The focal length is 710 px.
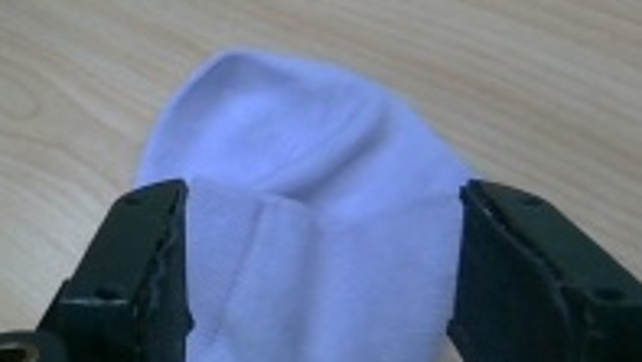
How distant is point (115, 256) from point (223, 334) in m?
0.081

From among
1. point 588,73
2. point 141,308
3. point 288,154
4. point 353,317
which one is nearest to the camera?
point 141,308

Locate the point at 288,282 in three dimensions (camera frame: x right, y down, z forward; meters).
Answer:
(-0.008, 0.023, 0.164)

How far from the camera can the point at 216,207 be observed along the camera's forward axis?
0.170 metres

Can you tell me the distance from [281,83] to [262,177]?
0.092 feet

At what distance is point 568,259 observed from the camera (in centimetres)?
7.8

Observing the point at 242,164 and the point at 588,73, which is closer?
the point at 242,164

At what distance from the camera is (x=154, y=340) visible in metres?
0.076

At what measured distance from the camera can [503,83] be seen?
20.0cm

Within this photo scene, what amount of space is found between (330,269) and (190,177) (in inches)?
1.67

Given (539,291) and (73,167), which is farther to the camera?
(73,167)

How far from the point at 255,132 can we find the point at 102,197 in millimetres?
43

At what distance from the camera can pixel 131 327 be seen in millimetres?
70

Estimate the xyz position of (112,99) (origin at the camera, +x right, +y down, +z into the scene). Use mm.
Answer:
(-59, -23, 196)

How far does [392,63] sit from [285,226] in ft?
0.205

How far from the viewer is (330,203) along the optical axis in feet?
0.575

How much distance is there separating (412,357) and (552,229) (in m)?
0.077

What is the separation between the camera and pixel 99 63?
0.203 m

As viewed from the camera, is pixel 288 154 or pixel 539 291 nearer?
pixel 539 291

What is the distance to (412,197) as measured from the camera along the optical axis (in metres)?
0.176

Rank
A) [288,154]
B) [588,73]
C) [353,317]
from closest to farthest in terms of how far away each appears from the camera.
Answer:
[353,317] → [288,154] → [588,73]

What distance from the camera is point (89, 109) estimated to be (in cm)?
19.4

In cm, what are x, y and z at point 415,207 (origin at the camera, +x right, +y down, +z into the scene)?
(2.3, 0.6, 17.5)
